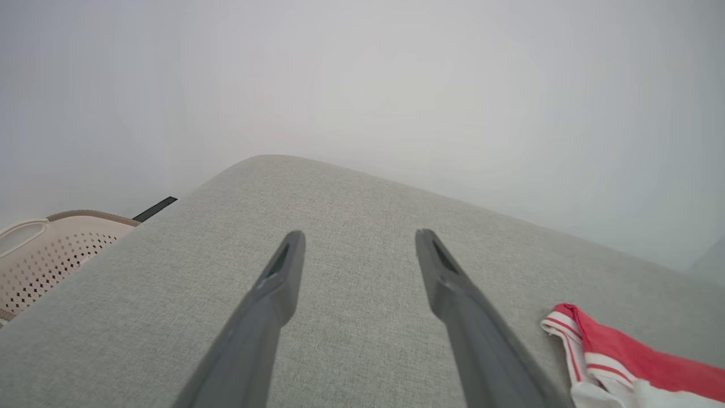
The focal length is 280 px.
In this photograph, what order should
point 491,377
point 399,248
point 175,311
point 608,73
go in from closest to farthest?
point 491,377 → point 175,311 → point 399,248 → point 608,73

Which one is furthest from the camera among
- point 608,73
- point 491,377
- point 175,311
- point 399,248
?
point 608,73

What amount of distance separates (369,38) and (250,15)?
226 mm

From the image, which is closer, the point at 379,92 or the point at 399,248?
the point at 399,248

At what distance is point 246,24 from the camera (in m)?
0.504

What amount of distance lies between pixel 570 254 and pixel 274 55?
0.555 metres

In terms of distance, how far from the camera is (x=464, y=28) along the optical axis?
418mm

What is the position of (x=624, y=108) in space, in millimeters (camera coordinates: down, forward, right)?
(-135, 406, 404)

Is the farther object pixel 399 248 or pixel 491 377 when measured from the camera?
pixel 399 248

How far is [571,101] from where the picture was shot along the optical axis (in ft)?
1.382

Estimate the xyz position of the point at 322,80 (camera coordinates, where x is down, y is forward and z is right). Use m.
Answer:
(-0.215, 0.511, -0.068)

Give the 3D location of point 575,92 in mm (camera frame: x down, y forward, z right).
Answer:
(-160, 415, 330)

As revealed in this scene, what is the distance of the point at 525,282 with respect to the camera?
0.268 meters

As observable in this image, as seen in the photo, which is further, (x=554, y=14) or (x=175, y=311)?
(x=554, y=14)

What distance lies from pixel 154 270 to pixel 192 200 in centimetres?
10.9

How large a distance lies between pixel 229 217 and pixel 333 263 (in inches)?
4.99

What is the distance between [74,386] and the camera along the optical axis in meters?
0.153

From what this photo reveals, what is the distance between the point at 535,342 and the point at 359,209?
210 mm

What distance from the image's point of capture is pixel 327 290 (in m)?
0.234

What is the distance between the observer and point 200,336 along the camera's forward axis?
189 millimetres

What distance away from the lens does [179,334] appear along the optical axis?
0.188 meters

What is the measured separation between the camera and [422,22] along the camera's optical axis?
42.6 cm

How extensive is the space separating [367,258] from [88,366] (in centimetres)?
20.9
